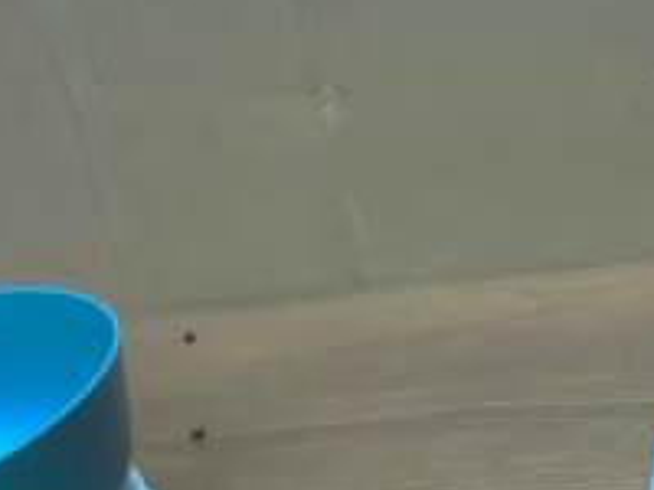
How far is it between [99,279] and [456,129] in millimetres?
246

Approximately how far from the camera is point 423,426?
493mm

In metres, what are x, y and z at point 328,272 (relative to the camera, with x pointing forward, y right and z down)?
(0.665, 0.004, 0.017)

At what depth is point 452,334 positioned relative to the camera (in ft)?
1.88

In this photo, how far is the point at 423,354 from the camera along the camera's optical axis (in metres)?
0.56

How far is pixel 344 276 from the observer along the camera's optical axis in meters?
0.66

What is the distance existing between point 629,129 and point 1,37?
1.168 feet

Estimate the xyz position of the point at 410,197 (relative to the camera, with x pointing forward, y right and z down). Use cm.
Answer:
(63.2, 5.1, -2.8)

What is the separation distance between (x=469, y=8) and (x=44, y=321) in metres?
0.28

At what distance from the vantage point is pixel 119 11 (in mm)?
634

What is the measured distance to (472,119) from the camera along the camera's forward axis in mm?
604

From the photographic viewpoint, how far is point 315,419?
52.4 centimetres

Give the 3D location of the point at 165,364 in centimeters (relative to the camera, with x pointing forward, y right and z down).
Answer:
(61.9, -8.5, 6.7)

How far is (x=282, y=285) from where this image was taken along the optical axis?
67.5 cm

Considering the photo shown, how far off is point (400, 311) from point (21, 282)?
25.0 centimetres

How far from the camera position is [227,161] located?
65.3cm

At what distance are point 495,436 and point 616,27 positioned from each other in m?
0.24

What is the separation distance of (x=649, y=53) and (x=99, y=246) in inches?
13.84
